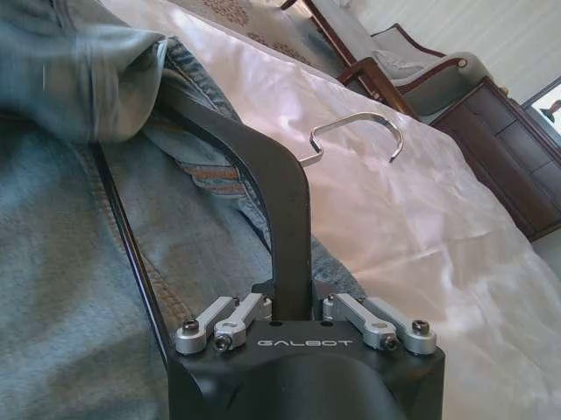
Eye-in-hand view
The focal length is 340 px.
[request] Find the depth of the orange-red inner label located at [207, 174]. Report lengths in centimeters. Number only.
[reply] 30
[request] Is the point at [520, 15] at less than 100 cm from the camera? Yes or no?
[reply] no
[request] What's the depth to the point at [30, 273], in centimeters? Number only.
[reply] 19
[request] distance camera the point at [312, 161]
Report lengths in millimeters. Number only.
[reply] 482
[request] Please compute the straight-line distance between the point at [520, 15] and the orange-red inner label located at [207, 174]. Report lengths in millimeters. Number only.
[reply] 3537
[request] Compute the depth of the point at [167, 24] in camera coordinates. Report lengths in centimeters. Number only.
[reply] 44
